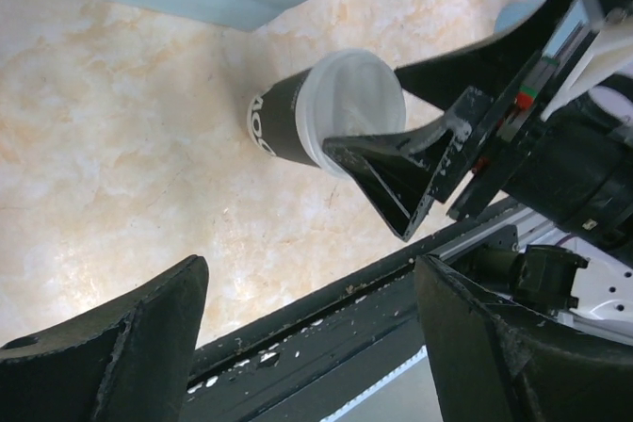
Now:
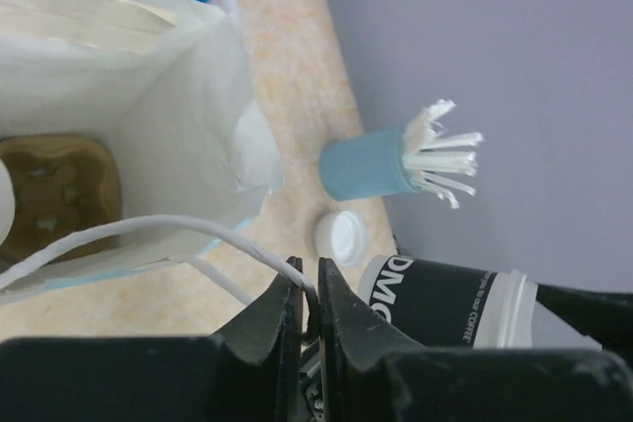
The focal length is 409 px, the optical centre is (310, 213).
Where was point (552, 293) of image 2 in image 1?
moved
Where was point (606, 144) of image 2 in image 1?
out of view
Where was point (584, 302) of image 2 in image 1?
moved
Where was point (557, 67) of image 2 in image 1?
out of view
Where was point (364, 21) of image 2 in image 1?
out of view
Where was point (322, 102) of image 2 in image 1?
out of view
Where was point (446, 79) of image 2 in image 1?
out of view
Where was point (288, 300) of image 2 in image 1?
on the gripper
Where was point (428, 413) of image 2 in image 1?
on the gripper
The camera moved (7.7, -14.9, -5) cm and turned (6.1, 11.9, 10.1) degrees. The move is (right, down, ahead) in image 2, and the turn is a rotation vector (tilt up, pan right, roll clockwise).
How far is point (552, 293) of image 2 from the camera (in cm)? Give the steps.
Match in image 1: it moved, so can't triangulate
Depth ≈ 29.5 cm
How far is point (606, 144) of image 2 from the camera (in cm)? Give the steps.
Match in image 1: out of view, so can't triangulate
Depth ≈ 60.9 cm
